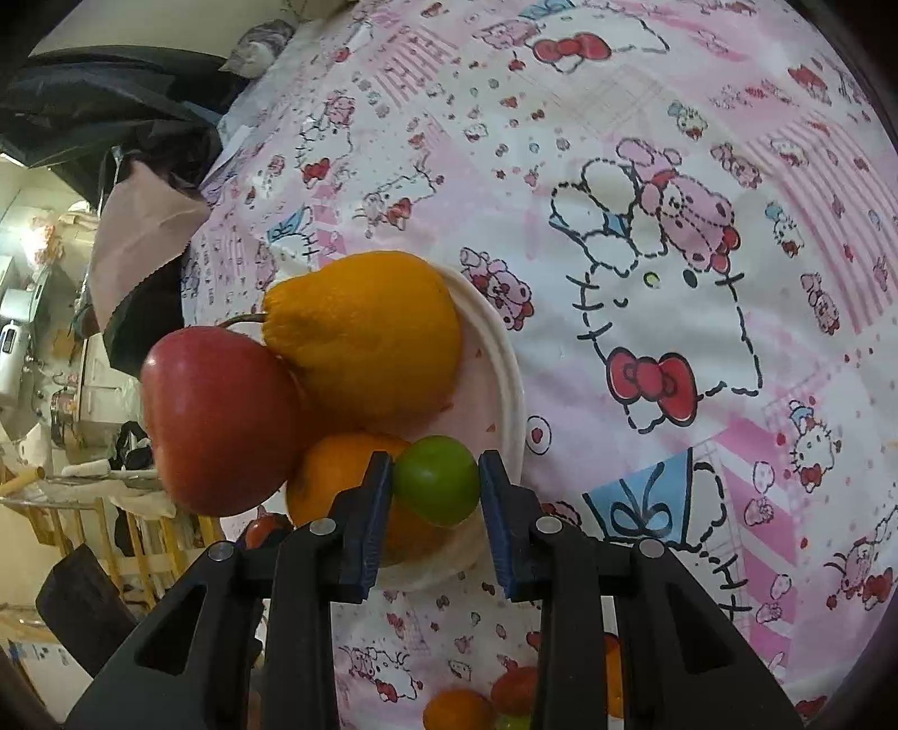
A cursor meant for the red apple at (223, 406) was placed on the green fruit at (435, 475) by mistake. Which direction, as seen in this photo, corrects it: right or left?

Left.

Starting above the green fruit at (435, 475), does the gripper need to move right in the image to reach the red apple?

No.

